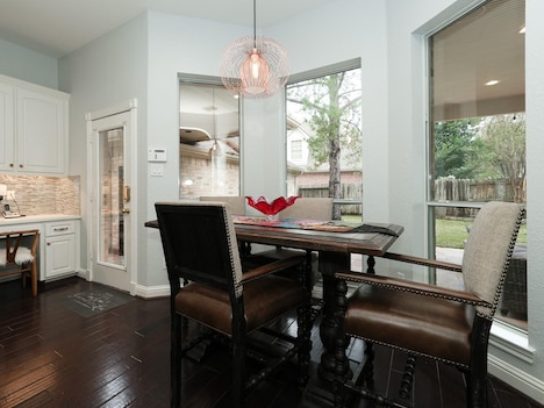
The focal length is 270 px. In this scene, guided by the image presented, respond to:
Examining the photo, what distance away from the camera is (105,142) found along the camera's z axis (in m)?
3.35

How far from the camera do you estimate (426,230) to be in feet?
8.02

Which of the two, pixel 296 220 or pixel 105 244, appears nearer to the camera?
pixel 296 220

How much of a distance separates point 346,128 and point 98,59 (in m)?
3.26

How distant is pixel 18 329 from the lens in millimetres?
2181

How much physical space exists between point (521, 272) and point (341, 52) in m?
2.43

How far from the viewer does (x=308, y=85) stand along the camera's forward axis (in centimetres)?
322

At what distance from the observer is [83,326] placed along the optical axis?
2.27 m

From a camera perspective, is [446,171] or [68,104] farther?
[68,104]

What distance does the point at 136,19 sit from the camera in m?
2.95

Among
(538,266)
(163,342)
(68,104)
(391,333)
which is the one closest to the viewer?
(391,333)

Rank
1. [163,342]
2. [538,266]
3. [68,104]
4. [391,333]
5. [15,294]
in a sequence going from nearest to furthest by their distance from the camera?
[391,333] < [538,266] < [163,342] < [15,294] < [68,104]

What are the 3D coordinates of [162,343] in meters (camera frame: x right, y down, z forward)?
(-0.84, 1.05, 2.04)

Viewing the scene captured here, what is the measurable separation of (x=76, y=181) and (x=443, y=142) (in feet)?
14.6

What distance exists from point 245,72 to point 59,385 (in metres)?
2.43

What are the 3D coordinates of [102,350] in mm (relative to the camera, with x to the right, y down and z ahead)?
(-1226, 1051, 1929)

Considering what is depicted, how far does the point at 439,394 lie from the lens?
5.26ft

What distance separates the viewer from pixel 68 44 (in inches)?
135

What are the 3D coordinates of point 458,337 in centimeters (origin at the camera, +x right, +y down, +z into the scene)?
(70, 50, 107)

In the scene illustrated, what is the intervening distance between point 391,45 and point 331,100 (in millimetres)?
753

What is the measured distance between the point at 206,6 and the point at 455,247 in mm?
3390

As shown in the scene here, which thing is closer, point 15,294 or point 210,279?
point 210,279

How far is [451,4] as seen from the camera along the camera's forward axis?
199cm
